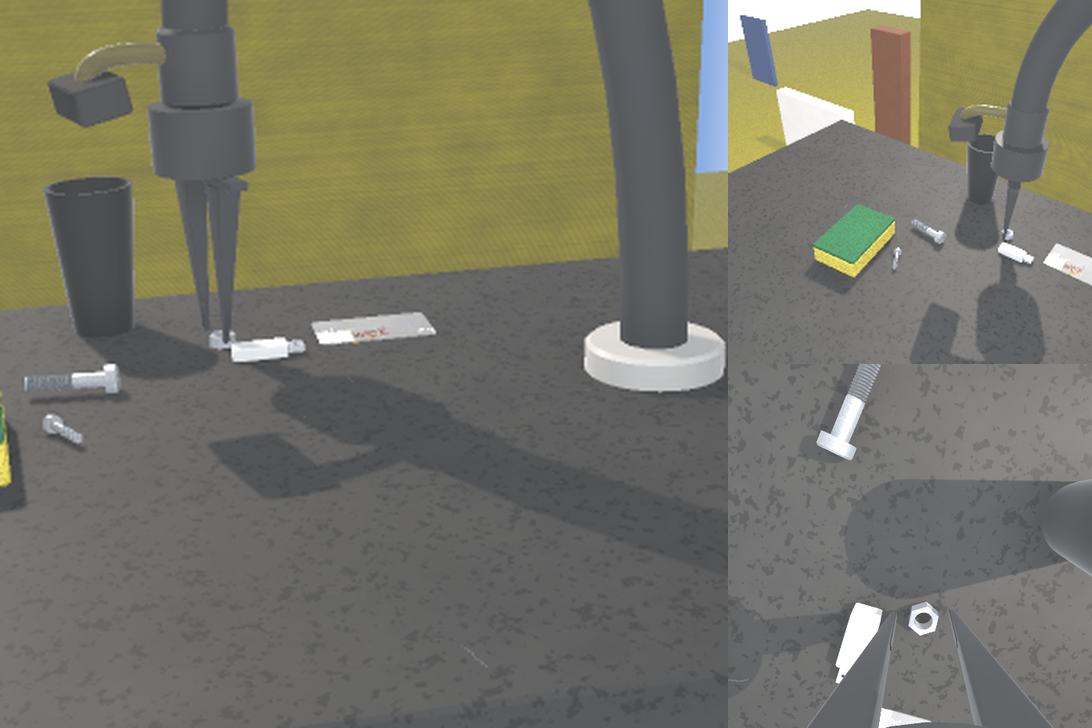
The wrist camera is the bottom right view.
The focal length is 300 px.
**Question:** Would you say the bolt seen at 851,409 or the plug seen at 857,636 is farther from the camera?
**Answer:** It would be the plug.

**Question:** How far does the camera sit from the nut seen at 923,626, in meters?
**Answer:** About 0.182 meters from the camera.

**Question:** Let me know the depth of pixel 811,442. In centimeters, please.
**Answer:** Its depth is about 16.7 centimeters.

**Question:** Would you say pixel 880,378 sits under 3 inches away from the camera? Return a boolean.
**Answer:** False

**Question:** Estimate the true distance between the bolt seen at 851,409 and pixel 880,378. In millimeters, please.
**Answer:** roughly 28 millimeters

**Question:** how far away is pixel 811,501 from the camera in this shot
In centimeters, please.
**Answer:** The depth is 17.3 centimeters.

